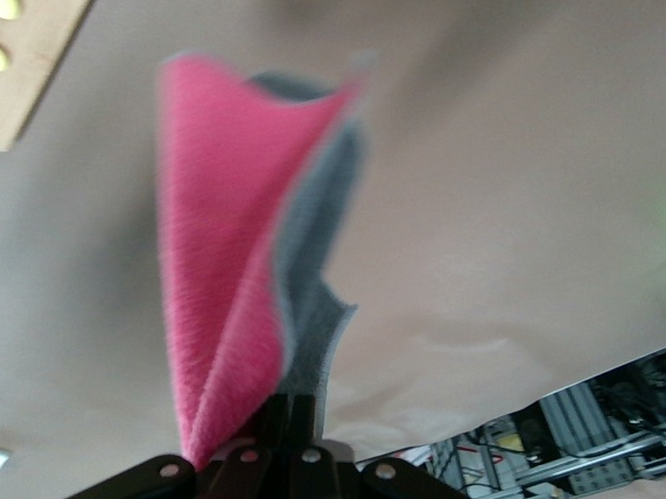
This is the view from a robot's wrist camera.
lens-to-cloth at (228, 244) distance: 7.6 inches
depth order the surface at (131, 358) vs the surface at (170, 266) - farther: the surface at (131, 358)
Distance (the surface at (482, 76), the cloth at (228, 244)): 12.2 inches
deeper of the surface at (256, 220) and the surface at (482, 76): the surface at (482, 76)
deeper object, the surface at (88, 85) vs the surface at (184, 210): the surface at (88, 85)
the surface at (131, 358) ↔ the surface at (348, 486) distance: 25.1 inches
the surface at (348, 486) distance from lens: 4.3 inches
